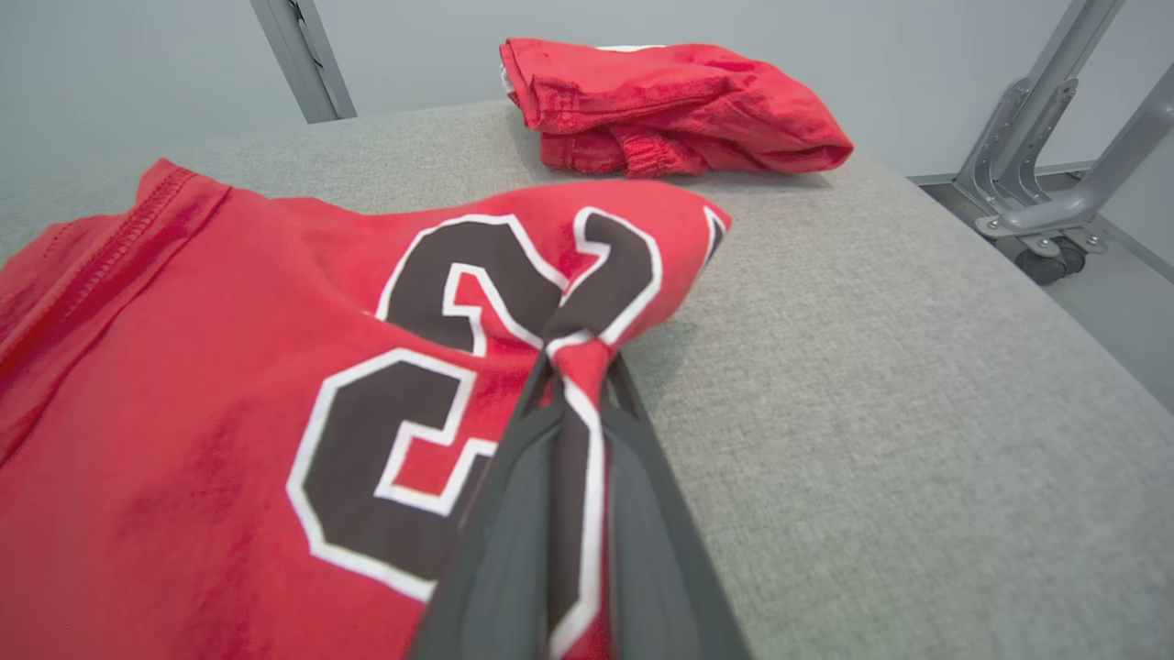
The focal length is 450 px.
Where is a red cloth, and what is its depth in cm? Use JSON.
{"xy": [686, 108], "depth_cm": 20.0}
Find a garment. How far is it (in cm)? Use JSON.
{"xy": [271, 349], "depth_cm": 13.6}
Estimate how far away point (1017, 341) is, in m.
0.163
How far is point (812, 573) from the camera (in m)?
0.113
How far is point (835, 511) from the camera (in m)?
0.123
